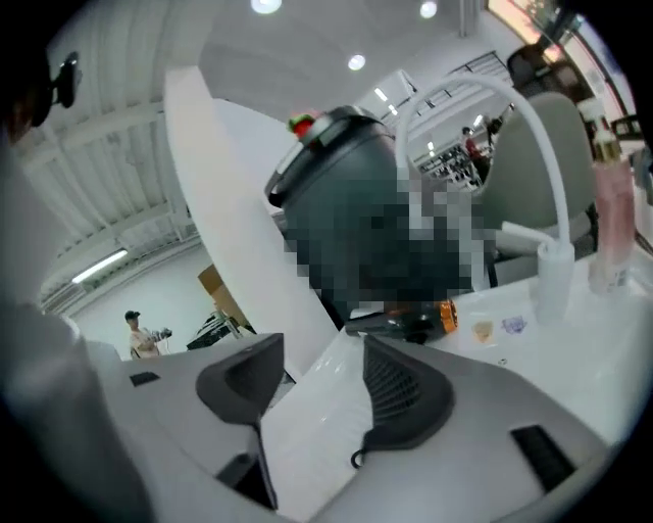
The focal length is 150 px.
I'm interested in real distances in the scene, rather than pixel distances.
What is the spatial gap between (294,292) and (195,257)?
4.159 metres

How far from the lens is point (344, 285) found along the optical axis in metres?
0.614

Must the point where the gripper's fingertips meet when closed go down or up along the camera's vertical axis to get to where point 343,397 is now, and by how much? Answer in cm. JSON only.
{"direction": "down", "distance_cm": 21.0}

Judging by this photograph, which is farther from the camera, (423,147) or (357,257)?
(423,147)

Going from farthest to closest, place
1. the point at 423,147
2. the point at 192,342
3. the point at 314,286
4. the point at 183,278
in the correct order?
the point at 423,147
the point at 183,278
the point at 192,342
the point at 314,286

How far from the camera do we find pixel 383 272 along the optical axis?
49.6cm

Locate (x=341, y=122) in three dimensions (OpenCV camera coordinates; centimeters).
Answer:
(4.3, -39.9, 36.0)

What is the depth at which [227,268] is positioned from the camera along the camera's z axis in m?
0.478

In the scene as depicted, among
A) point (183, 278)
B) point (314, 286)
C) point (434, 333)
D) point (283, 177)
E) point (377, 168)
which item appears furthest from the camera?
point (183, 278)

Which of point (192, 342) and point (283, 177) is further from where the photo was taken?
point (192, 342)

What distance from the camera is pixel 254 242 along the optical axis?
54.1 cm

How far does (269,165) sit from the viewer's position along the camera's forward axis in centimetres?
178.5

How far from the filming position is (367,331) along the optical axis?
31.5 cm

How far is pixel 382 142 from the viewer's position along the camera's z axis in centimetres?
38.0

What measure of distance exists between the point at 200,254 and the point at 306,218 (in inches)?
163.60

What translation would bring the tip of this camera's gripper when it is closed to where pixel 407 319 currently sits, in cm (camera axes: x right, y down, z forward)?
(15.5, 5.6, 14.7)

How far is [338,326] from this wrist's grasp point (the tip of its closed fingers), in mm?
629

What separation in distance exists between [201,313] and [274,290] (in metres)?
4.060

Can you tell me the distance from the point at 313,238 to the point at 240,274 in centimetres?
30.8

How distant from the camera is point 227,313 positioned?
1.439 m

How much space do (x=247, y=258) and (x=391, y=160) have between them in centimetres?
56.3

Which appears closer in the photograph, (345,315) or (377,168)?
(377,168)

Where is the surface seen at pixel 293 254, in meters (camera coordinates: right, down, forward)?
(-0.134, -0.020, 0.618)

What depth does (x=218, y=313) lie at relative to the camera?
1.578 m

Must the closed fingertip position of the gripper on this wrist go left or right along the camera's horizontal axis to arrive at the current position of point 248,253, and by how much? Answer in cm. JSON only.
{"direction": "left", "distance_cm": 27.3}

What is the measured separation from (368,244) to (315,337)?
42.0 cm

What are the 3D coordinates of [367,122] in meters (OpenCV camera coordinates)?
(0.125, -0.415, 0.366)
